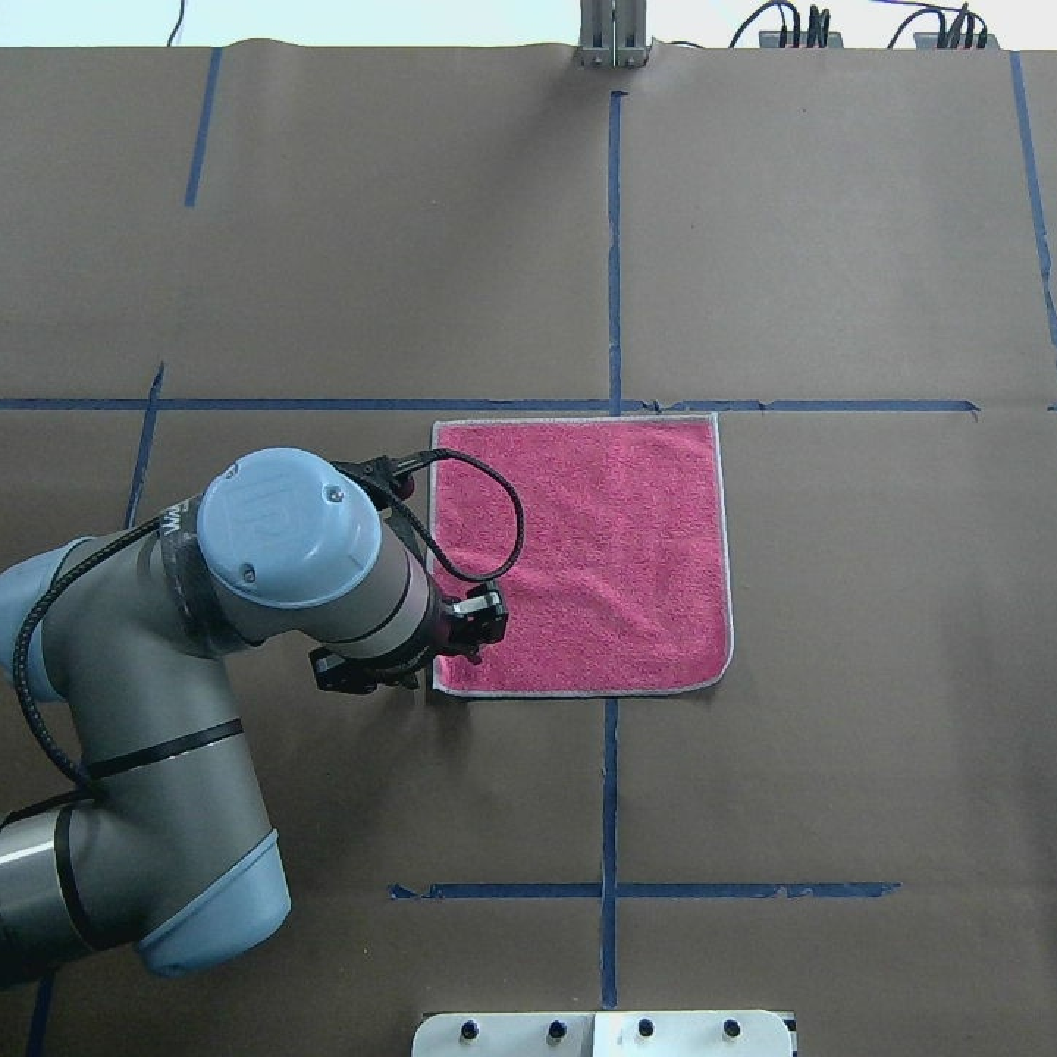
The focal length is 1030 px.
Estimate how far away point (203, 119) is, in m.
0.998
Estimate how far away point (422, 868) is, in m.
0.761
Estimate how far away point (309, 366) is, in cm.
90.6
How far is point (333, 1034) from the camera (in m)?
0.721
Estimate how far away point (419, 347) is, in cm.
91.9
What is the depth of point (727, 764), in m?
0.791
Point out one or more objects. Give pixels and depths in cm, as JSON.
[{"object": "white mounting plate", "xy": [695, 1034], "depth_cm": 71.0}, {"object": "aluminium frame post", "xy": [612, 34], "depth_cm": 99.2}]
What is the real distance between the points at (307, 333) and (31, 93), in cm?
41.1
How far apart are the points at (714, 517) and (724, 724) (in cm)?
17.3
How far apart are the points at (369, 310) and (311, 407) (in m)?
0.106
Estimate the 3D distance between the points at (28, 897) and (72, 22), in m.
1.102
